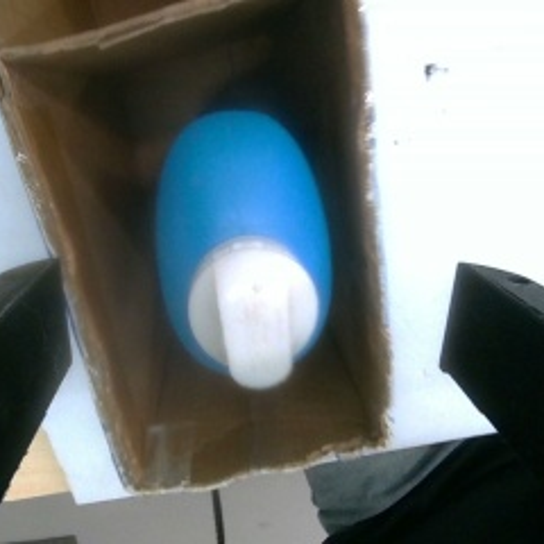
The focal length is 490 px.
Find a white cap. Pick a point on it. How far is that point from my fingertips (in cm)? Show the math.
Where the fingertips would meet: at (251, 300), depth ≈ 11.2 cm
White cap: at (243, 266), depth ≈ 11.6 cm
Forward = object depth - fingertip depth = 11.6 - 11.2 = 0.4 cm
Right of the fingertips ≈ -0.1 cm
Down from the fingertips ≈ -0.8 cm
Total distance = sqrt(forward^2 + right^2 + down^2) = sqrt(0.4^2 + (-0.1)^2 + (-0.8)^2) = 0.9 cm
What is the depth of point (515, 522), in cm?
39.2
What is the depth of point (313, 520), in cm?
116.3
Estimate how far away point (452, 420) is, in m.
0.348
